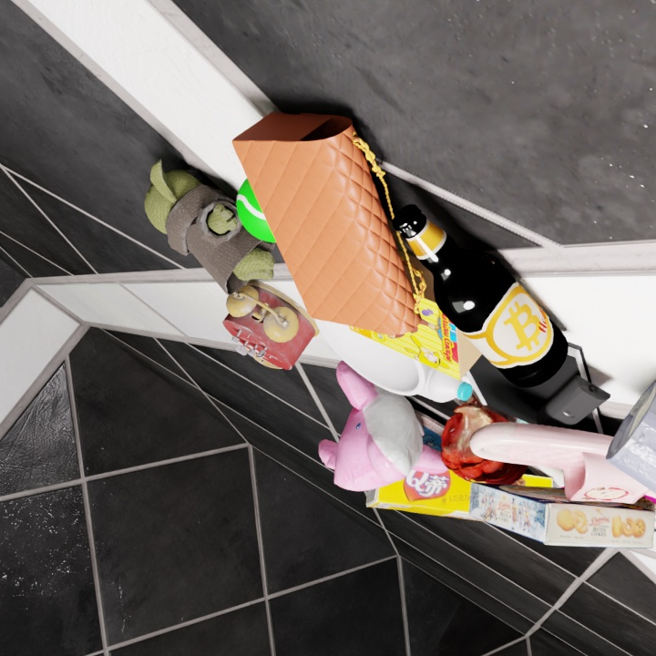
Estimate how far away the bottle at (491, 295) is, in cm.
64.7
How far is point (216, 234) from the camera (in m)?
0.830
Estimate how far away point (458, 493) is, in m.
1.084
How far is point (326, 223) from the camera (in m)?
0.625
